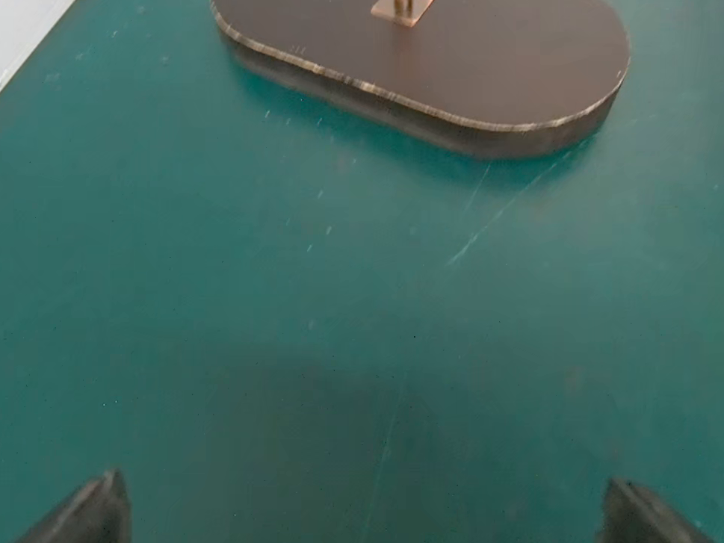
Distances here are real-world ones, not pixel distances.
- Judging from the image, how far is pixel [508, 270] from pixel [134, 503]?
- About 14.7 centimeters.
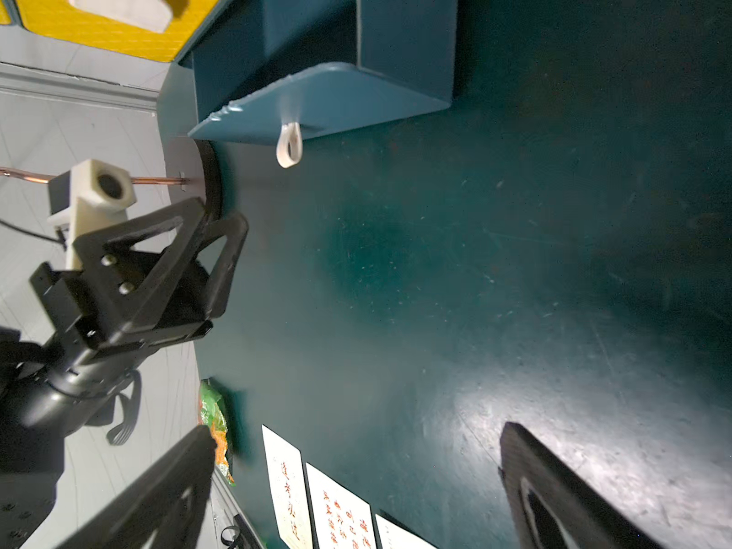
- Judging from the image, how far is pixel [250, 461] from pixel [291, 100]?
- About 46.7 centimeters.
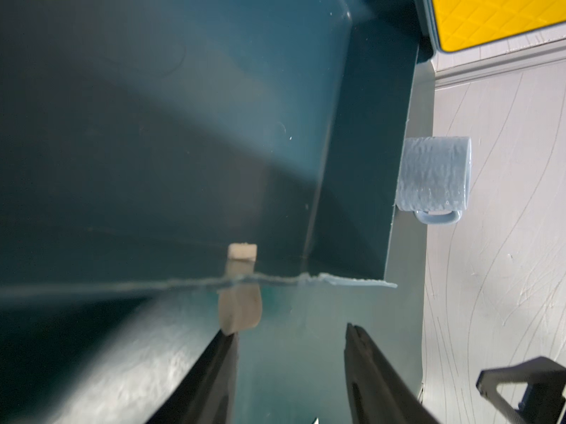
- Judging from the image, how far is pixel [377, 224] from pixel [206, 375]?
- About 11.2 centimeters.
